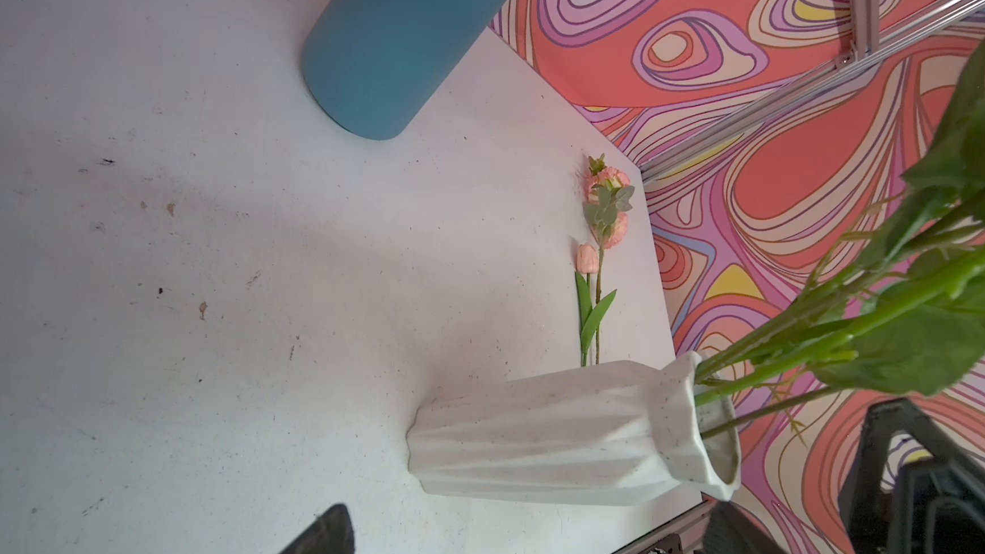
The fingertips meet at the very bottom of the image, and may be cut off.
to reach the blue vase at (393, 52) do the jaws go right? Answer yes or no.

no

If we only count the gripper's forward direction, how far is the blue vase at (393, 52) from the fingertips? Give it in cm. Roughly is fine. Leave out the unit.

28

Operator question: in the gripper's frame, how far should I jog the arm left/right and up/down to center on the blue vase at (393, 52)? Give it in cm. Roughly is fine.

left by 10 / up by 12

